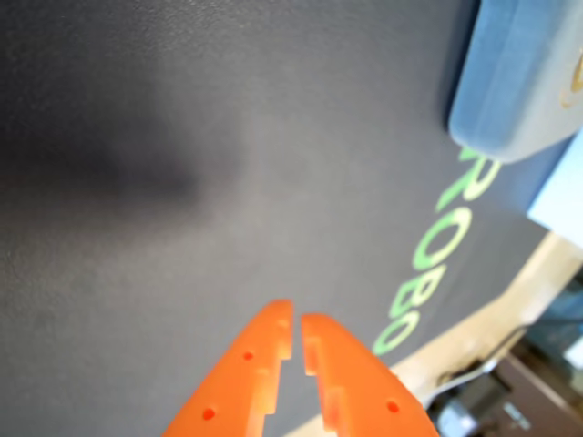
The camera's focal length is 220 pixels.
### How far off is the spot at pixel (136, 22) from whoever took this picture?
3.3 in.

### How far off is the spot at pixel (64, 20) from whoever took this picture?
3.0 in.

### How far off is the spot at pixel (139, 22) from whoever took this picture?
3.4 in.

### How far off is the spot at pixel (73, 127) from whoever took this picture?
3.6 in.

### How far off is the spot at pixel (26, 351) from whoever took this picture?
4.7 in.

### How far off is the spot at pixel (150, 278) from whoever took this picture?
5.2 in.

